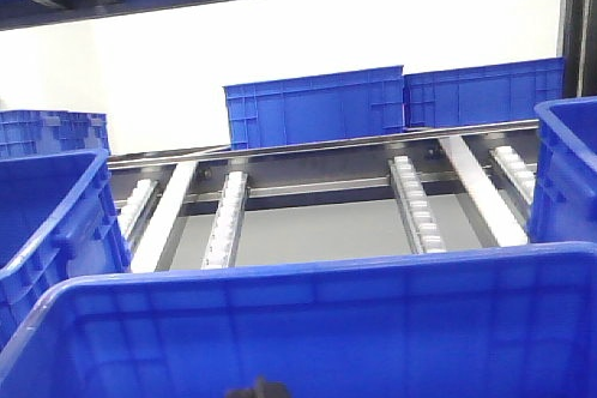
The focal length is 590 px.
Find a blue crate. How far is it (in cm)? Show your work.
Position in the image: (345, 104)
Edge pixels: (229, 119), (401, 99)
Size in pixels = √((401 − 229)² + (119 − 99)²) = 173 px
Actual size ≈ 43.1 cm
Depth = focal length × actual size / size in pixels = 590 × 43.1 / 173 = 147.0 cm
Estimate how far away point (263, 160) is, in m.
1.132
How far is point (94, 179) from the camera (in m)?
0.717
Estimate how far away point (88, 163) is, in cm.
77.8
